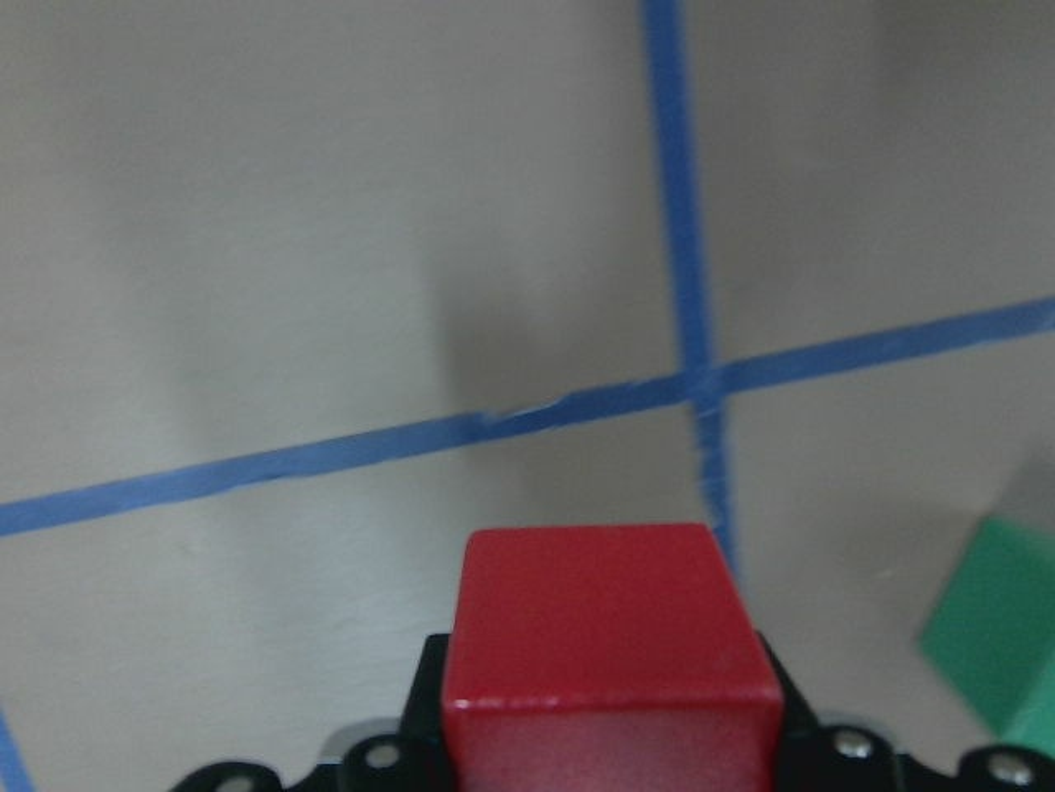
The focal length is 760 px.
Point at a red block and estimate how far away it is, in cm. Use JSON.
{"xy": [610, 669], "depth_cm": 11.8}
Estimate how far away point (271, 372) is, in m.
0.219
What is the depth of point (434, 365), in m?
0.220
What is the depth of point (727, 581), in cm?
13.6
